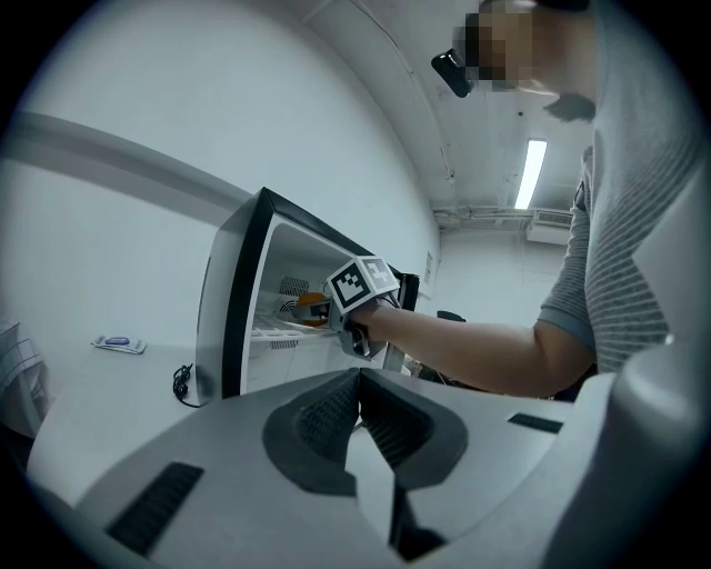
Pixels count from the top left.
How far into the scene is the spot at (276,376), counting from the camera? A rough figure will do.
41cm

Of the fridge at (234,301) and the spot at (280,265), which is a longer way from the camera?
The spot at (280,265)

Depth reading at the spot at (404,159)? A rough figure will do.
184cm

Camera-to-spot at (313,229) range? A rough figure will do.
22cm

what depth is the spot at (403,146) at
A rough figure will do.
178cm

